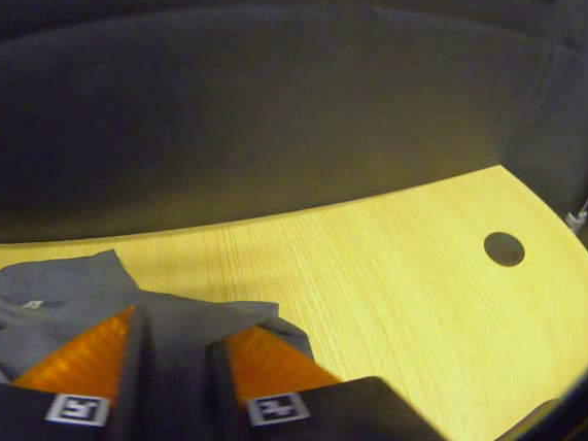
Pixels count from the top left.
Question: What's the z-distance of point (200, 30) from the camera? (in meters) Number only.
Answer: 0.140

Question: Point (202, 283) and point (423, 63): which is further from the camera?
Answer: point (202, 283)

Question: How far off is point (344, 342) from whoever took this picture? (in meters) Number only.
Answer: 0.250

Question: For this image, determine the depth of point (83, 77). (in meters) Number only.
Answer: 0.137

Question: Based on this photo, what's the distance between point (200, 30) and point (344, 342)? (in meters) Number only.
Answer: 0.263

